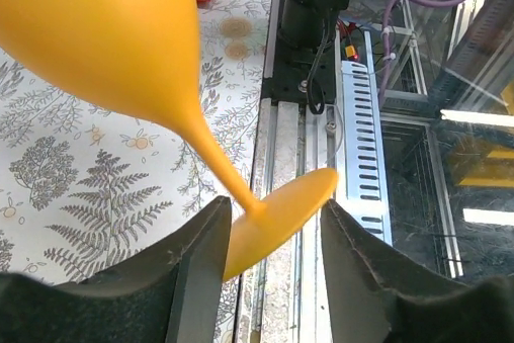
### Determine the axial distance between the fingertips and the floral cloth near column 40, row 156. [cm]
Around 14.9 centimetres.

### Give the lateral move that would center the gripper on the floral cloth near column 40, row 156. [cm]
21.5 centimetres to the left.

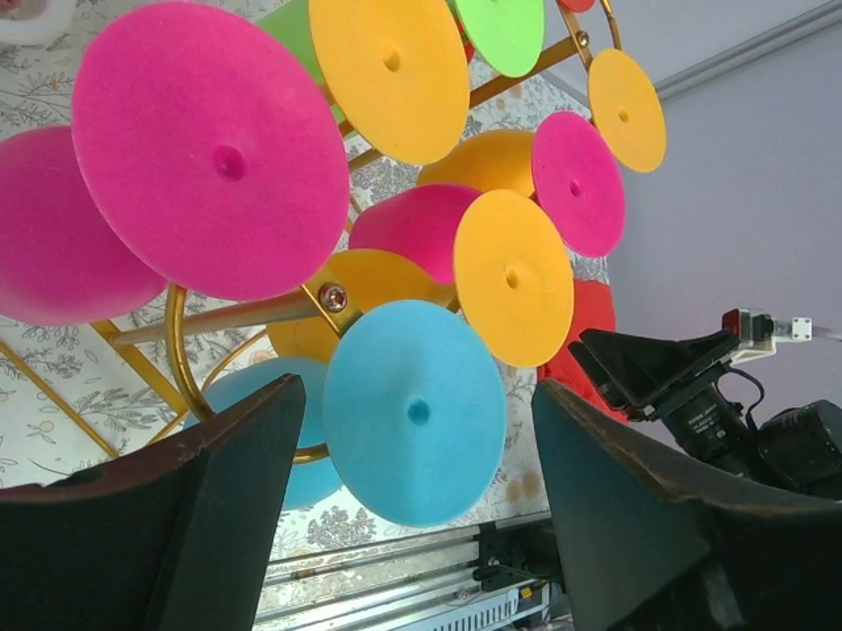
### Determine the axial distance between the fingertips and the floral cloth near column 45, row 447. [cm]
Around 8.6 centimetres.

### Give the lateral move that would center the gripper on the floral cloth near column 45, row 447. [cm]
27.4 centimetres to the left.

